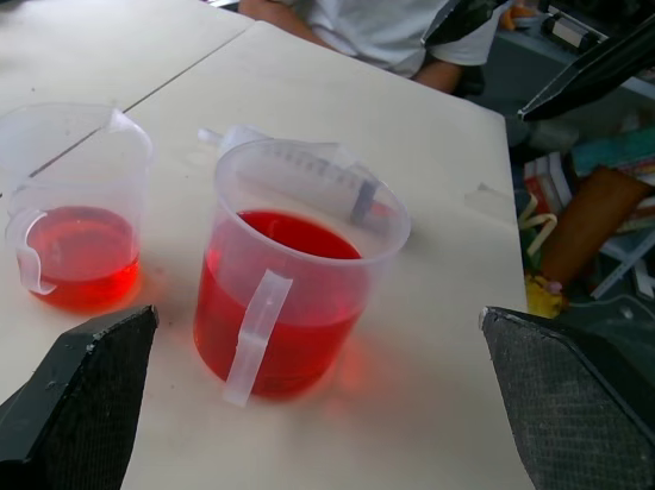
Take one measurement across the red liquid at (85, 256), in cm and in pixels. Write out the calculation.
Real size ≈ 4.8 cm
Edge pixels: (42, 265), (135, 246)
Size in the image = sqrt((135 - 42)^2 + (265 - 246)^2) = 95 px
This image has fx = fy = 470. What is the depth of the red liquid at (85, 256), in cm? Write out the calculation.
Distance from the camera = focal length * real size / size in the image = 470 * 4.8 / 95 = 23.7 cm
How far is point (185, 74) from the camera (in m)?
0.501
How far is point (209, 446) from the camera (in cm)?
22.4
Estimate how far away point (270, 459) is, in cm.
22.7
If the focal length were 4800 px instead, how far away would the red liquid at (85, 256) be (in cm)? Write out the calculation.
Distance from the camera = focal length * real size / size in the image = 4800 * 4.8 / 95 = 242.5 cm
